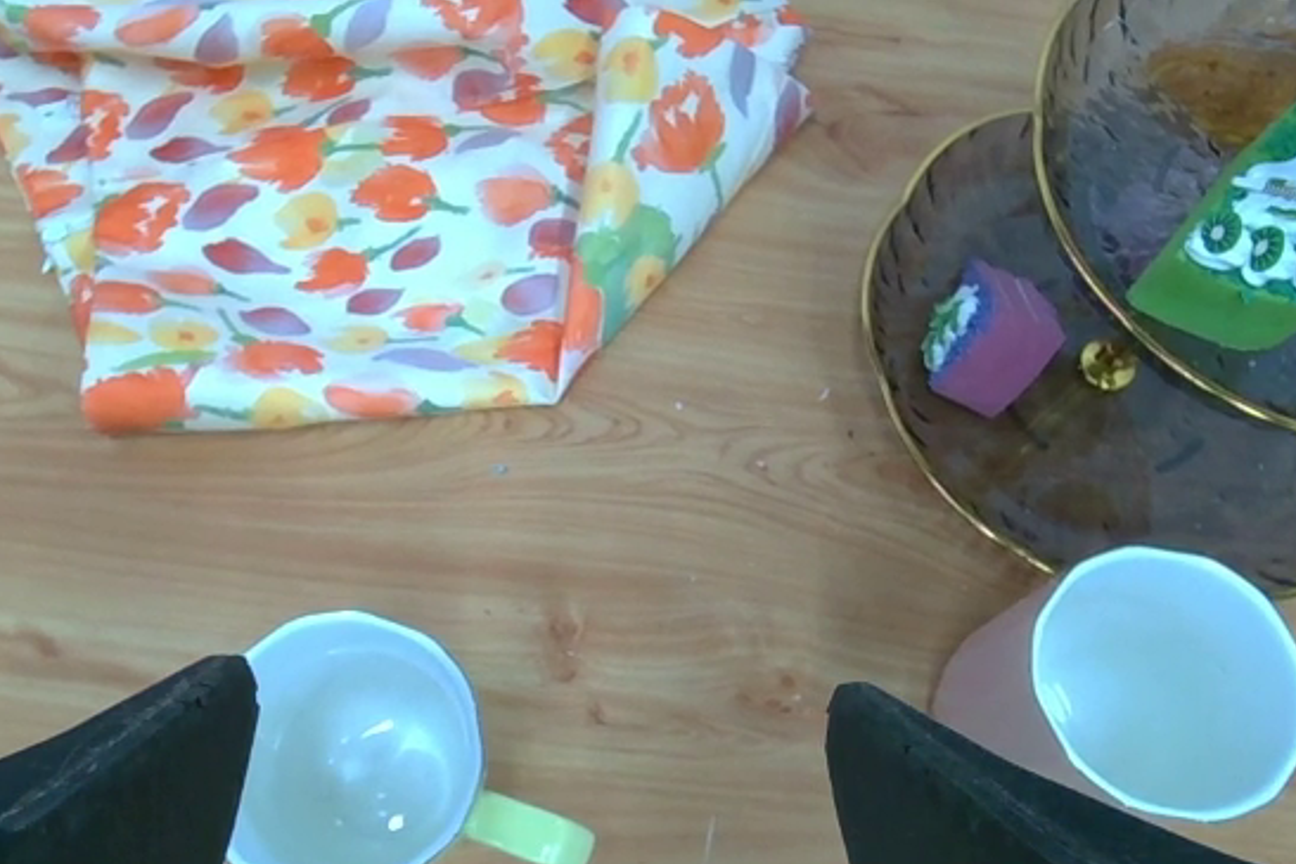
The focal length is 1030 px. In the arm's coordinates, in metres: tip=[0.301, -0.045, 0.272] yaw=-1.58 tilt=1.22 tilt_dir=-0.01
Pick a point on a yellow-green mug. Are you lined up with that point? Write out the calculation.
Yellow-green mug: pixel (361, 801)
Spot straight below the gripper: (540, 814)
Error right in the image ≈ -0.068 m
Error up in the image ≈ 0.013 m
Image right, in the arm's axes = (cos(yaw), sin(yaw)) = (cos(-1.58), sin(-1.58)) = (-0.009, -1.000)
Image up, in the arm's axes = (-sin(yaw), cos(yaw)) = (1.000, -0.009)
Move = error right * image right + error up * image up = -0.068 * (-0.009, -1.000) + 0.013 * (1.000, -0.009) = (0.014, 0.068) m
Goal = tip + move = (0.301, -0.045) + (0.014, 0.068) = (0.315, 0.023) m
Length of the move = sqrt(0.014^2 + 0.068^2) = 0.069 m
Lined up (within 0.02 m)? 0.069 >= 0.02, so no
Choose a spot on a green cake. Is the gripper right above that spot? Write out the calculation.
Green cake: pixel (1247, 275)
Spot straight below the gripper: (540, 814)
Error right in the image ≈ 0.206 m
Error up in the image ≈ 0.154 m
Image right, in the arm's axes = (cos(yaw), sin(yaw)) = (cos(-1.58), sin(-1.58)) = (-0.009, -1.000)
Image up, in the arm's axes = (-sin(yaw), cos(yaw)) = (1.000, -0.009)
Move = error right * image right + error up * image up = 0.206 * (-0.009, -1.000) + 0.154 * (1.000, -0.009) = (0.152, -0.207) m
Goal = tip + move = (0.301, -0.045) + (0.152, -0.207) = (0.453, -0.252) m
Length of the move = sqrt(0.152^2 + (-0.207)^2) = 0.257 m
Lined up (within 0.02 m)? 0.257 >= 0.02, so no
